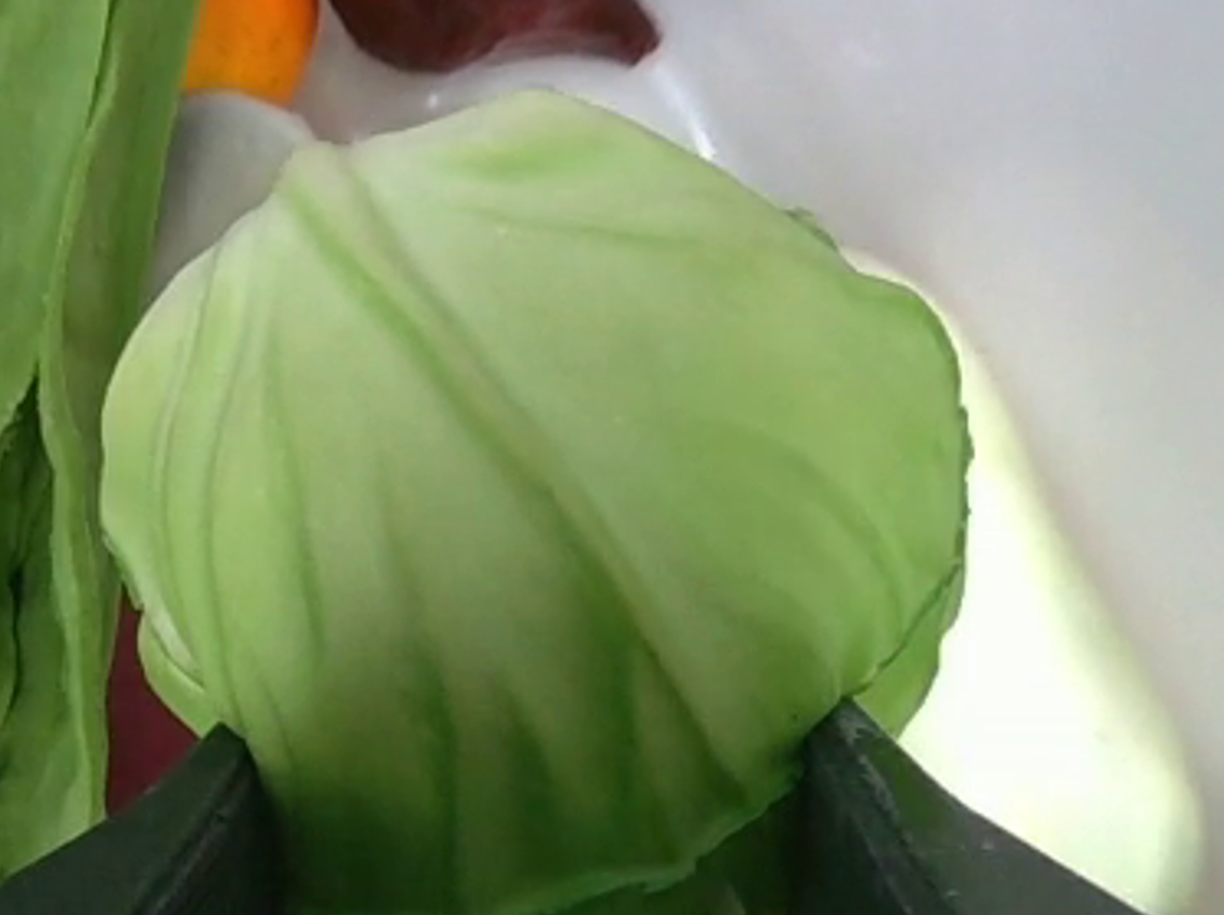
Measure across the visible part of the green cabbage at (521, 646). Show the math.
Physical size ≈ 7.3 cm
Edge pixels: (105, 402), (781, 798)
Size in pixels = √((781 − 105)² + (798 − 402)²) = 783 px
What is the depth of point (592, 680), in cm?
11.7
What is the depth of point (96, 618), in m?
0.178
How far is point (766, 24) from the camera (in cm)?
28.2
